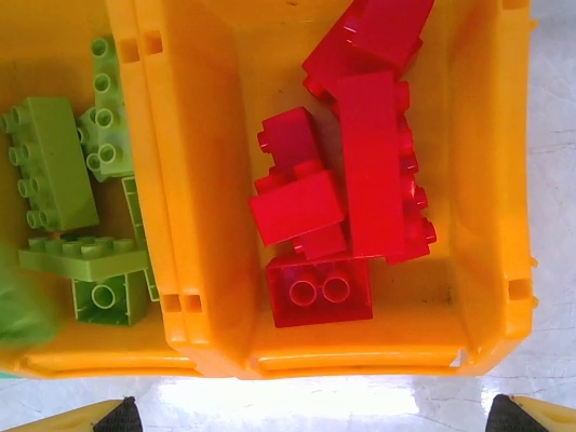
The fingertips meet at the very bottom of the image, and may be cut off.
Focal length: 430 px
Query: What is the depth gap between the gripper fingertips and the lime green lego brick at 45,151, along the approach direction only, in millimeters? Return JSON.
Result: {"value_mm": 133}
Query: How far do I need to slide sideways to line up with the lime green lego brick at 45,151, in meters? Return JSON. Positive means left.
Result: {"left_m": 0.125}
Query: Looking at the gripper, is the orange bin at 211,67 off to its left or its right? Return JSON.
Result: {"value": "left"}
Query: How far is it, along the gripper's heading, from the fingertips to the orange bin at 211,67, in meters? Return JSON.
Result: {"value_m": 0.120}
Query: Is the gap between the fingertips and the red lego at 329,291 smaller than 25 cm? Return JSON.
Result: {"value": true}
